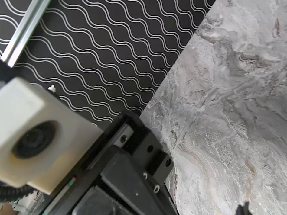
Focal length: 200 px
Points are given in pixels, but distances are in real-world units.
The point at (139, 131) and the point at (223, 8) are 55.0 centimetres apart.
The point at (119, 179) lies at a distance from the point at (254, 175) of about 27.3 centimetres.
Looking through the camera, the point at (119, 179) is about 13.3 centimetres away.
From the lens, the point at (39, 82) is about 65.6 centimetres away.
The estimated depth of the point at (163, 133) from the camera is 56.8 centimetres.
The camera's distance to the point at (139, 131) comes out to 17.3 centimetres.
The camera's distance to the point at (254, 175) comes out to 31.1 centimetres.
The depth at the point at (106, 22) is 63.5 centimetres.
